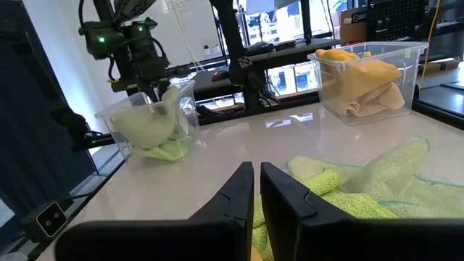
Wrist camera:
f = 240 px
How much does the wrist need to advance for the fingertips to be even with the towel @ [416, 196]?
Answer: Close to 16 cm.
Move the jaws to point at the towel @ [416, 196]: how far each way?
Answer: Jog 22 cm to the right and 13 cm down.
